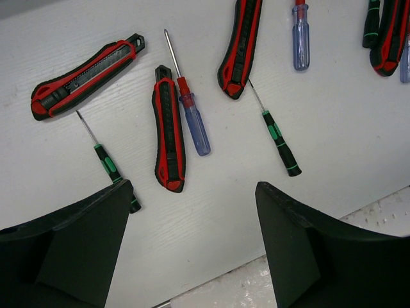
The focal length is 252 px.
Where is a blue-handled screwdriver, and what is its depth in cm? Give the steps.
Location: (195, 125)
Opposite edges: (164, 30), (206, 155)
Size in pixels = sqrt((206 - 164)^2 + (155 - 30)^2) = 132 px
Actual size ≈ 16.4 cm
Depth = focal length * actual size / size in pixels = 252 * 16.4 / 132 = 31.3 cm
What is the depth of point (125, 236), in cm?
33.5
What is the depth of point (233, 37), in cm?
31.3
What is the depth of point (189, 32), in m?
0.319
